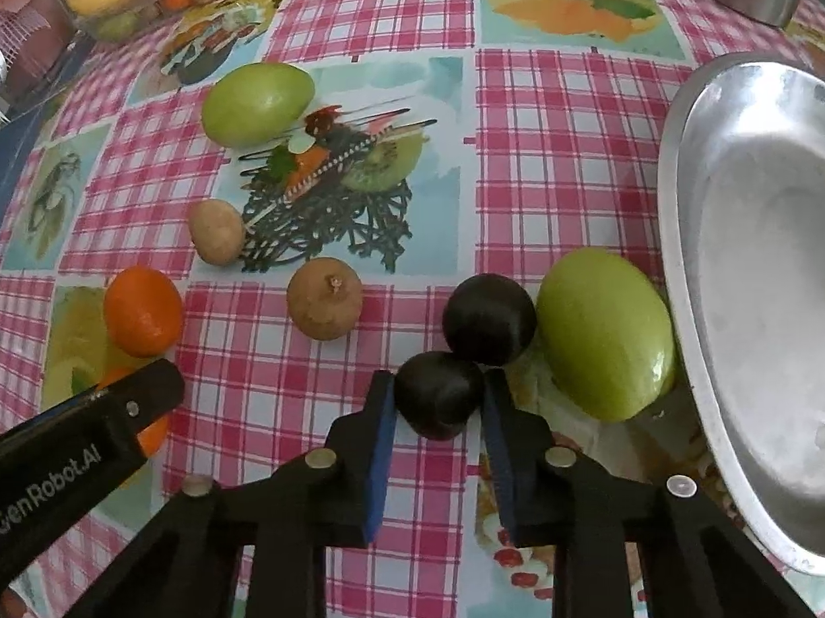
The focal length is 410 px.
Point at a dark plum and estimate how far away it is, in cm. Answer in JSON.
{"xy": [439, 400], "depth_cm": 11.0}
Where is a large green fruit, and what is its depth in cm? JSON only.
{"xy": [604, 334], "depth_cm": 9.7}
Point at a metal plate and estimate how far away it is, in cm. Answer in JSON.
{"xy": [766, 221], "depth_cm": 13.3}
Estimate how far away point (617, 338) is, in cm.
9.5
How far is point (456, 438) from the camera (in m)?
0.124
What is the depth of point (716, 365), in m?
0.117
